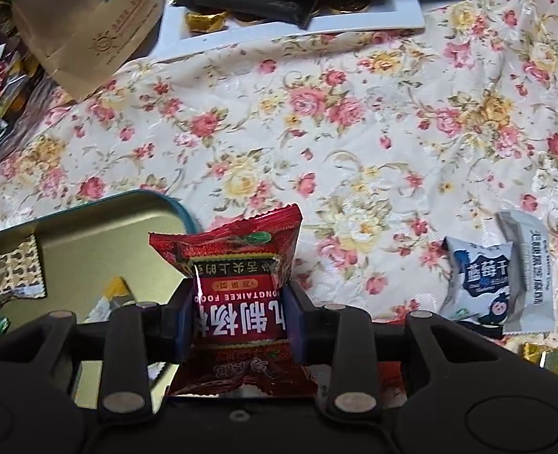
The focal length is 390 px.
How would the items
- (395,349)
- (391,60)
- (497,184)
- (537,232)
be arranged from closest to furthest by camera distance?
1. (395,349)
2. (537,232)
3. (497,184)
4. (391,60)

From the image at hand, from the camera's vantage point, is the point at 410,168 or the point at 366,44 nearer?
the point at 410,168

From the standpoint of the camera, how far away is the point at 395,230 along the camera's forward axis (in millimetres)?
248

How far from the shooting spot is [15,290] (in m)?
0.261

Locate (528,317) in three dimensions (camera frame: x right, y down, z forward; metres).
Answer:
(0.153, 0.057, 0.202)

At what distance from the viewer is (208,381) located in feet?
0.392

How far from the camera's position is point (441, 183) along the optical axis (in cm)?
25.0

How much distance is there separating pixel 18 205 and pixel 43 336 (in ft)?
0.957

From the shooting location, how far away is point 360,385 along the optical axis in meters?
0.066

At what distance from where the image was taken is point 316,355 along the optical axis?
97 mm

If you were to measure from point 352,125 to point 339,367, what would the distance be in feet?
0.746

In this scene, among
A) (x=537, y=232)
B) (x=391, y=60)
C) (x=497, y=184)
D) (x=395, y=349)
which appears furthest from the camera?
(x=391, y=60)

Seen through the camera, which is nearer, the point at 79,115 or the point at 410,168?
the point at 410,168

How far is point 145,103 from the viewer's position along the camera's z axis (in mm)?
292

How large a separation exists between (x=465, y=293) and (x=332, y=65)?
195 millimetres

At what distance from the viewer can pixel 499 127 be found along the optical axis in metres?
0.254

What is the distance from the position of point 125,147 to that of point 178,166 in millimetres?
55

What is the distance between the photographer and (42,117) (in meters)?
0.311

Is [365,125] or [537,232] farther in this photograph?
[365,125]

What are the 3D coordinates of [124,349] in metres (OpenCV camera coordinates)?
(-0.031, 0.025, 0.073)

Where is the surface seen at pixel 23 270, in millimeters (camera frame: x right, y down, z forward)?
(-203, 40, 268)

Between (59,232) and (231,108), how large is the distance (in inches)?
6.65

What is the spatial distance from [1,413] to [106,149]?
291 millimetres
